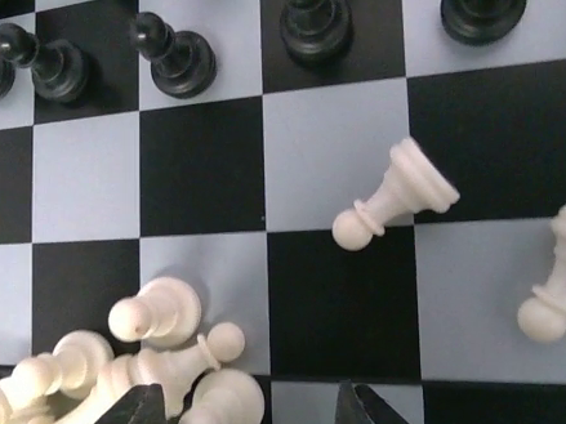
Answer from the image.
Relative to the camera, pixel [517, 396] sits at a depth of 100 mm.
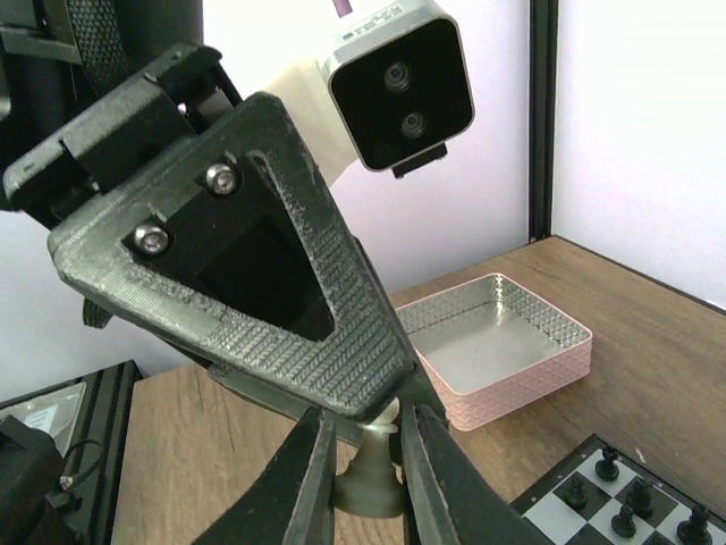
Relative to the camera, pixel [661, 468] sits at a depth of 375 mm.
